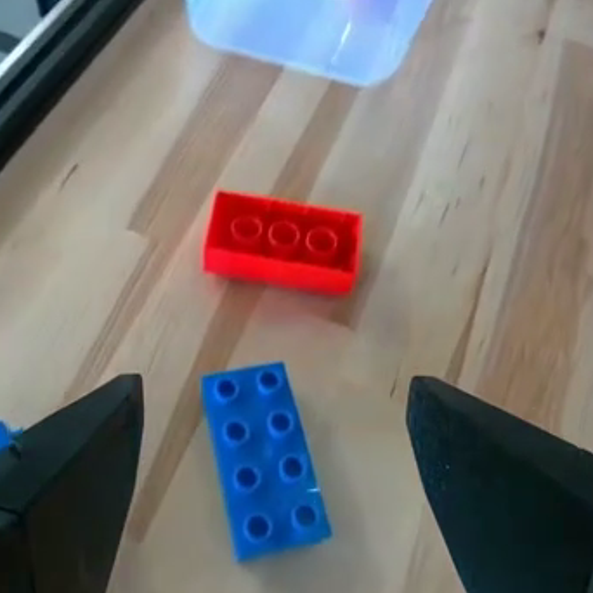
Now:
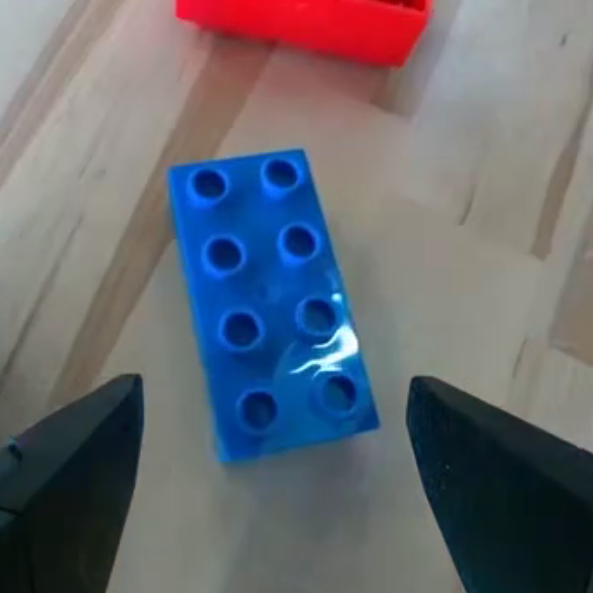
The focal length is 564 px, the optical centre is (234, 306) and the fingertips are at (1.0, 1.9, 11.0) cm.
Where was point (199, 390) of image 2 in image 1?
[221, 521]
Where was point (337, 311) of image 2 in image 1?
[304, 464]
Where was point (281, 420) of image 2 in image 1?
[271, 533]
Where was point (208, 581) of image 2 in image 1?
out of view
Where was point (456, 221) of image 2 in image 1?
[387, 394]
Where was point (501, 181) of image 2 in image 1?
[417, 365]
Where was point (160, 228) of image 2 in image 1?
[195, 409]
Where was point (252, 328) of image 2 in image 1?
[253, 477]
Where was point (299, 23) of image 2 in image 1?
[279, 278]
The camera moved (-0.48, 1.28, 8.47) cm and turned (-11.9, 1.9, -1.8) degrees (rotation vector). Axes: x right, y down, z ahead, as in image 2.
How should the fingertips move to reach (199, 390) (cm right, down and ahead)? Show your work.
Match in image 1: (221, 521)
Lens distortion: small
Without the rotation = (221, 521) rotated by (11.9, -1.9, 1.8) degrees = (199, 394)
Parallax in y = 394 - 390 = 4 px, too small to triangulate
Depth ≈ 13.0 cm
Right of the camera = (x - centre x) × depth / focal length = (199 - 234) × 13.0 / 564 = -0.8 cm
Down from the camera = (y - centre y) × depth / focal length = (390 - 306) × 13.0 / 564 = 1.9 cm
From the fingertips = (right, down, depth) - fingertips = (-0.8, 1.9, 13.0) - (1.0, 1.9, 11.0) = (-1.8, 0.0, 2.0) cm
Is that point where the fingertips would close? no
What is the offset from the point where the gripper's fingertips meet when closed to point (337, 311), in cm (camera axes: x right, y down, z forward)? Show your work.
Match in image 1: (304, 464)
Lens distortion: small
Without the rotation = (304, 464) rotated by (11.9, -1.9, 1.8) degrees = (280, 344)
Parallax in x = 280 - 337 = -57 px
Pixels from centre = 280 - 234 = 46 px
Depth = (focal length × move right - pixels from centre × move ahead) / parallax = (564 × (-0.48) - 46 × 8.47) / (-57) = (-270.72 - 389.62) / (-57) = -660.34 / (-57) = 11.6 cm
Right of the camera = (x - centre x) × depth / focal length = (337 - 234) × 11.6 / 564 = 2.1 cm
Down from the camera = (y - centre y) × depth / focal length = (311 - 306) × 11.6 / 564 = 0.1 cm
From the fingertips = (right, down, depth) - fingertips = (2.1, 0.1, 11.6) - (1.0, 1.9, 11.0) = (1.1, -1.8, 0.6) cm
Is that point where the fingertips would close? maybe
